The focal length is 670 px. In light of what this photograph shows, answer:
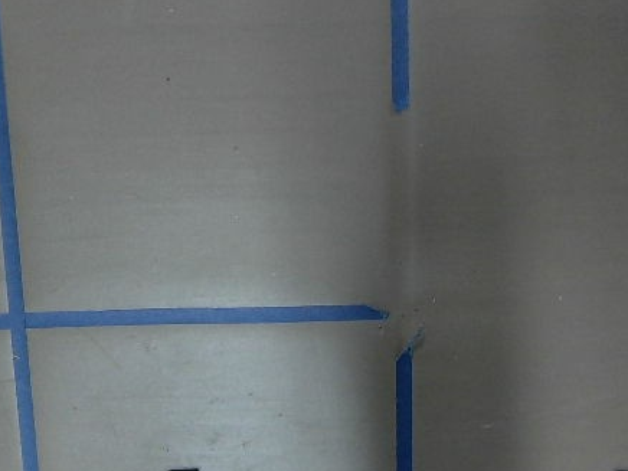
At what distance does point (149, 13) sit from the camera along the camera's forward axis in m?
0.437

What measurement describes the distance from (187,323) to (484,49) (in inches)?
10.33

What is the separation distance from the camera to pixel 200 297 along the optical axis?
1.465ft

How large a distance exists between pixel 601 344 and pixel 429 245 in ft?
0.432

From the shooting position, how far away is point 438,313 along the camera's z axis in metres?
0.437

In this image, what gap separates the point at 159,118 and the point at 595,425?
0.353 meters

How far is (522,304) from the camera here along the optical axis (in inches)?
17.04

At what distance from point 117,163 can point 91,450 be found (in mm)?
197

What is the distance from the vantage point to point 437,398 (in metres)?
0.440

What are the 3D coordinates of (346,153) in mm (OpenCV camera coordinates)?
(21, -53, 434)

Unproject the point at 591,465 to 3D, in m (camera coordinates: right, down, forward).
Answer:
(0.187, 0.156, 0.436)

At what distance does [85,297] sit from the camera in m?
0.452

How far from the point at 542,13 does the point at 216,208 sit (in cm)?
24.1

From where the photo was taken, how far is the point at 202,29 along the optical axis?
436 mm

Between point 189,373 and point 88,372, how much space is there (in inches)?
2.72

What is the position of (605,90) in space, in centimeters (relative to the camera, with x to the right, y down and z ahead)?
(18.5, -9.2, 42.1)

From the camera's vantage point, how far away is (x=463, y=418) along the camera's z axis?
440 mm

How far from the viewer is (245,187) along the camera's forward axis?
1.444ft
